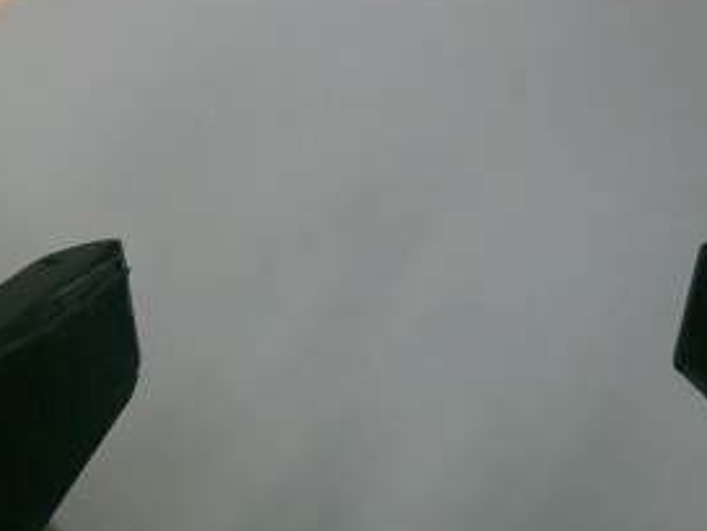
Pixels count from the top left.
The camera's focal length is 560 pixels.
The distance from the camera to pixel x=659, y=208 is 24.3cm.
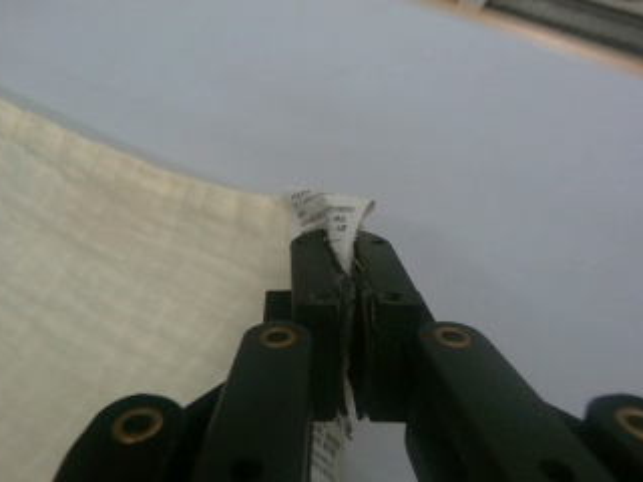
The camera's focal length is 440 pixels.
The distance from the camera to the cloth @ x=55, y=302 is 13.9cm.
